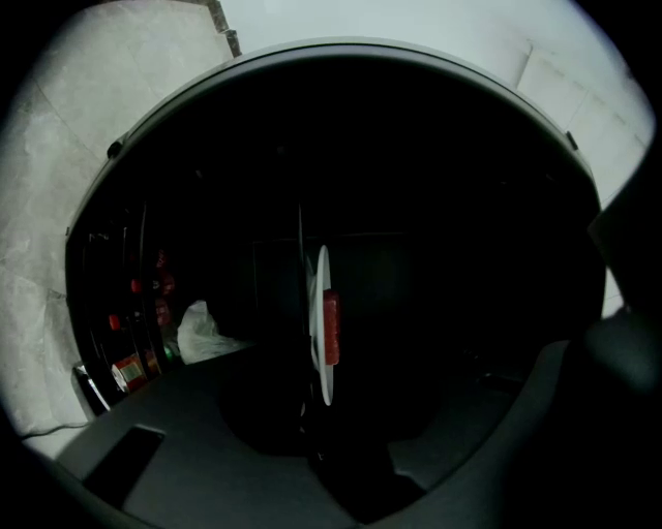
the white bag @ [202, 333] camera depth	24.1 cm
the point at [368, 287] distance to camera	30.1 cm
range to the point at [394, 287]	29.7 cm
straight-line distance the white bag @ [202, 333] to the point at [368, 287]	34.3 cm
